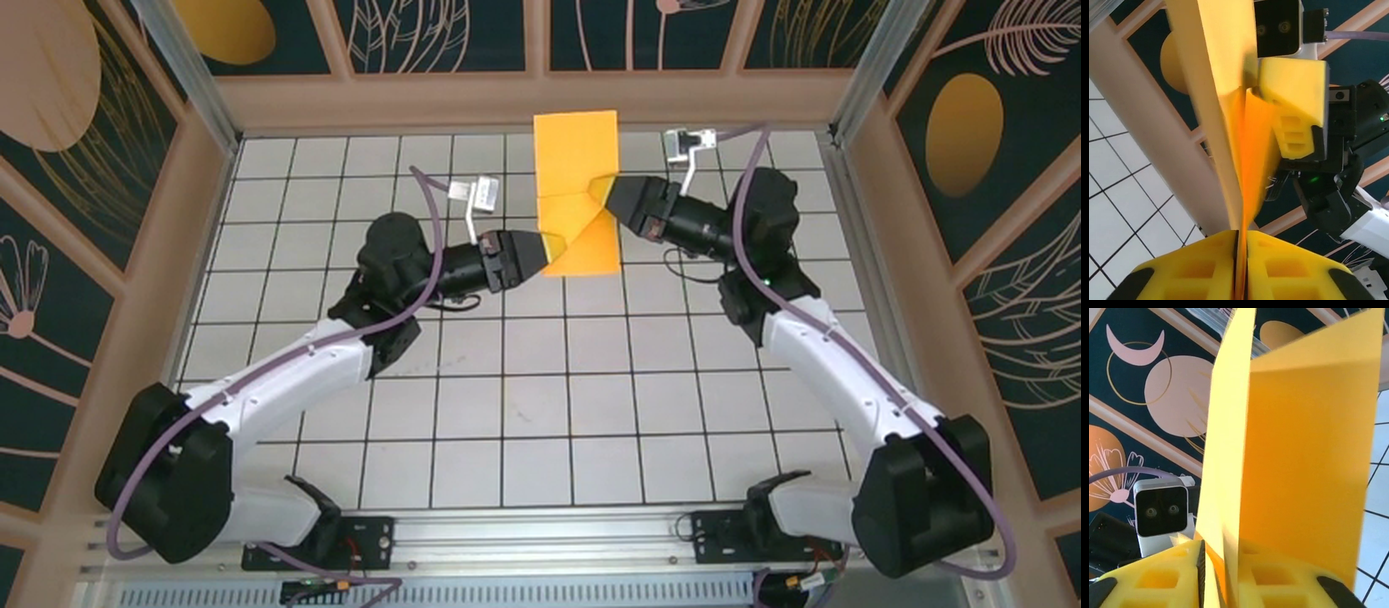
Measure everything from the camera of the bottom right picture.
To grasp the sheet at <1304, 452>, the jaws have to slide right.
According to the wrist camera, the sheet at <1304, 452> sits relative to the claw's center line at 1.0 in up.
The sheet at <1304, 452> appears at a camera distance of 4.5 in.
